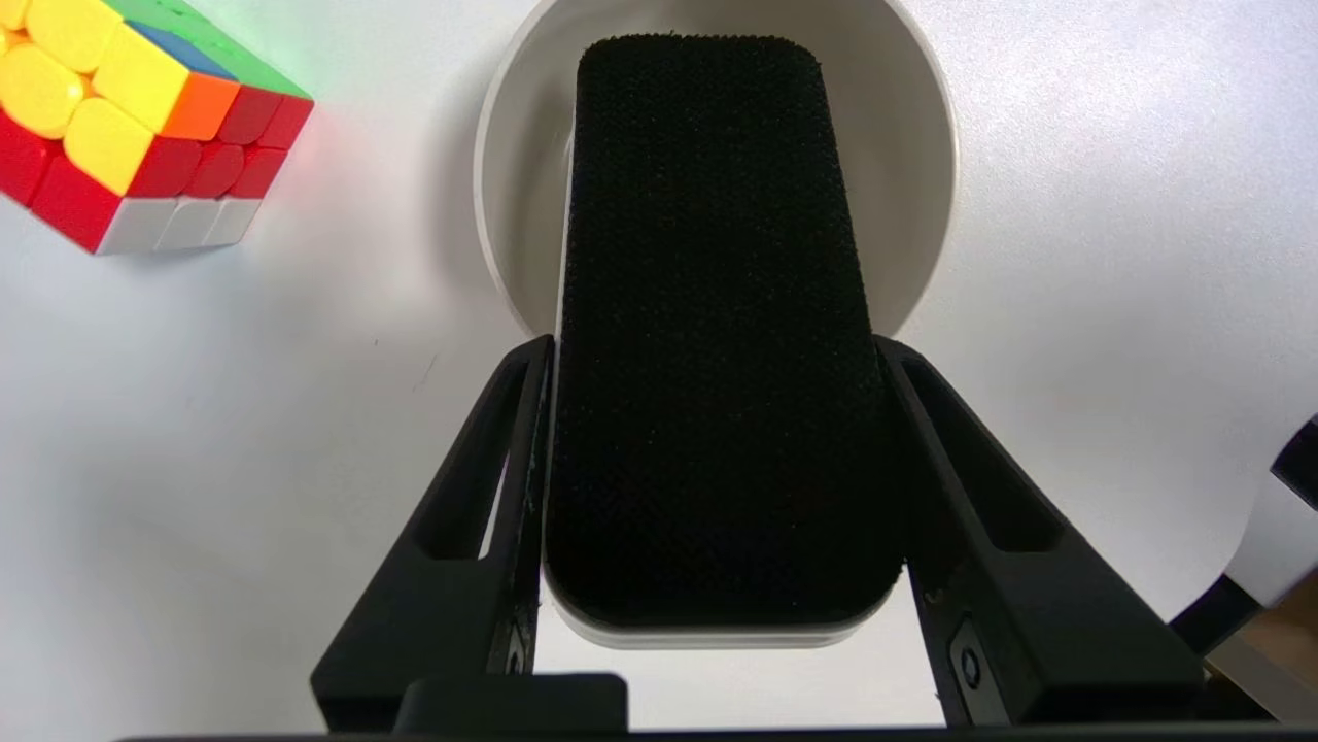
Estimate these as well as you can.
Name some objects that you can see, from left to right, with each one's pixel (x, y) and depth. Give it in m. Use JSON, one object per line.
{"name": "colorful rubik's cube", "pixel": [127, 126], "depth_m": 0.166}
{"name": "white bowl", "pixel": [890, 106], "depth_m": 0.160}

